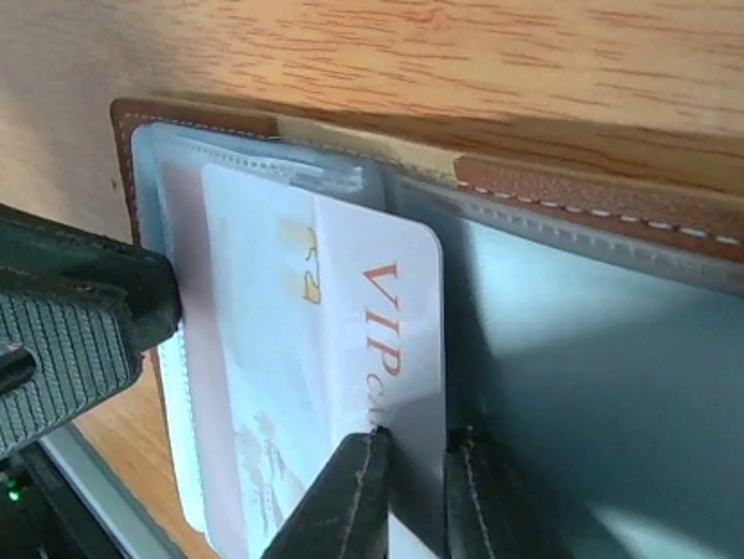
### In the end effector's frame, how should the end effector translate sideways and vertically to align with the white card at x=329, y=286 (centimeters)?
Left 1.2cm, up 2.2cm.

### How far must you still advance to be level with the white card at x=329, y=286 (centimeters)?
1.2cm.

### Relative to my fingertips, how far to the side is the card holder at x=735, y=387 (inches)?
Right 1.1in.

